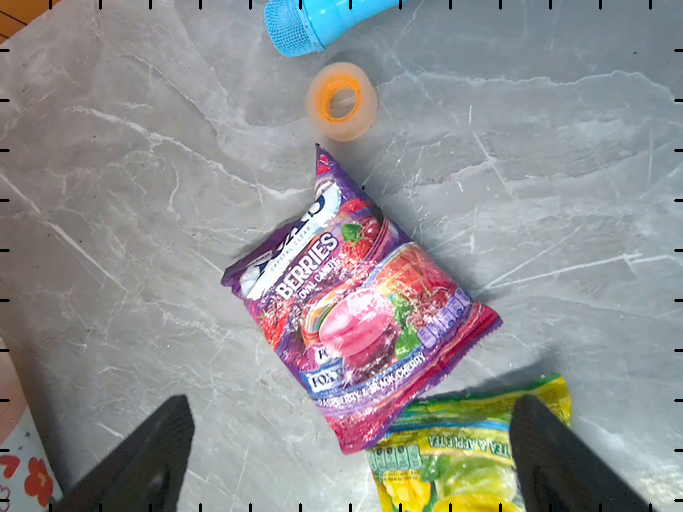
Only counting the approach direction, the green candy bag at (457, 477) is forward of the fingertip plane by 62 millimetres.
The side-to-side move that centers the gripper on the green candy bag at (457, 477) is 64 millimetres to the right.
